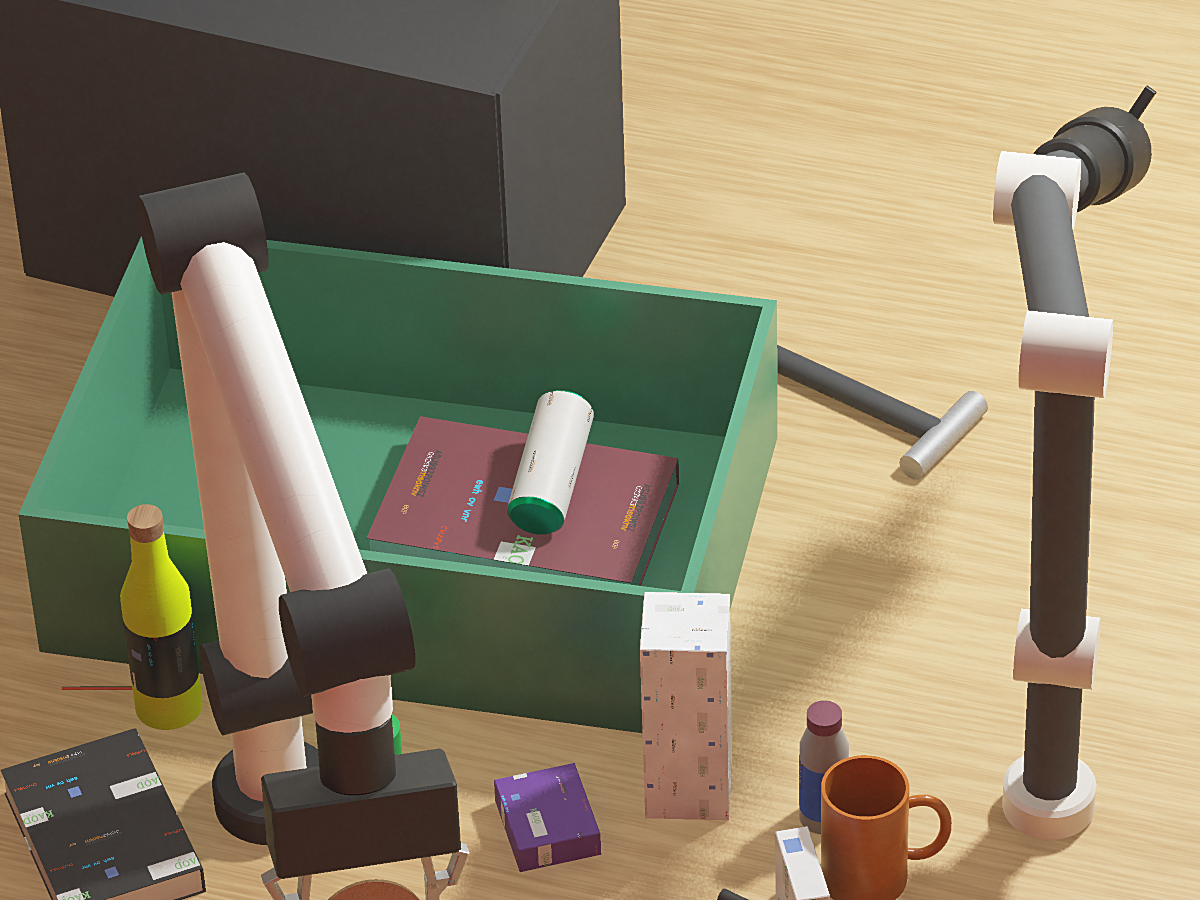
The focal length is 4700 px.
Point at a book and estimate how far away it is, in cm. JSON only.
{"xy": [474, 491], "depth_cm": 430.9}
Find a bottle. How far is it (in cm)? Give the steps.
Position in the image: (159, 628)
Endpoints: (123, 621), (191, 612)
Apparent size = √((191 - 123)² + (621 - 612)²) = 69 px
Physical size ≈ 6.0 cm
Distance from the camera = focal length · physical size / apparent size = 4700 · 6.0 / 69 = 408.7 cm
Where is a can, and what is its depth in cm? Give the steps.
Position in the image: (550, 462)
Endpoints: (530, 532), (570, 391)
Apparent size = √((570 - 530)² + (532 - 391)²) = 147 px
Physical size ≈ 14.1 cm
Distance from the camera = focal length · physical size / apparent size = 4700 · 14.1 / 147 = 450.8 cm
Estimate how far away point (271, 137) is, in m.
4.360
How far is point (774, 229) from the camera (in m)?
4.629
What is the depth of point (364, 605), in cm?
352.9
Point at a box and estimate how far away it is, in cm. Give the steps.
Position in the image: (686, 705)
Endpoints: (642, 706), (730, 705)
Apparent size = √((730 - 642)² + (706 - 705)²) = 88 px
Physical size ≈ 7.4 cm
Distance from the camera = focal length · physical size / apparent size = 4700 · 7.4 / 88 = 395.2 cm
